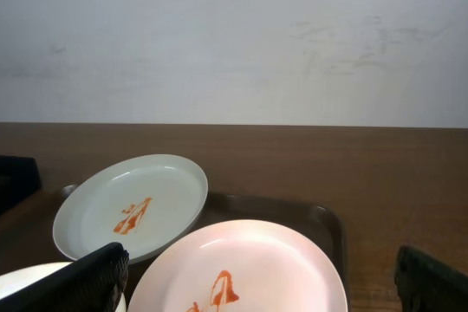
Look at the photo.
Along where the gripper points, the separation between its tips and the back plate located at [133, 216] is 22.3 cm.
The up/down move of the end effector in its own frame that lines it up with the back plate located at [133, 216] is 15.1 cm down.
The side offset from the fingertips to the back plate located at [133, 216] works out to 16.4 cm to the left.
